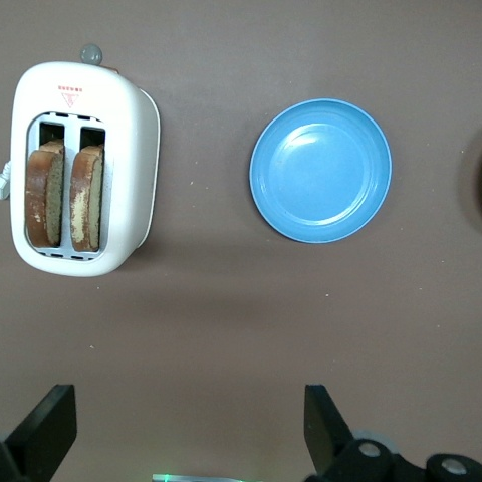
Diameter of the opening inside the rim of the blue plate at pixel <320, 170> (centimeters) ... 18.5 cm
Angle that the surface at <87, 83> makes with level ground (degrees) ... 7°
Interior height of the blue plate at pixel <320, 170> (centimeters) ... 1.4 cm
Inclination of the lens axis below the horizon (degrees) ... 77°
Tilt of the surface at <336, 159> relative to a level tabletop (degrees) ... 1°
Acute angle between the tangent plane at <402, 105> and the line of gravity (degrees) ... 90°
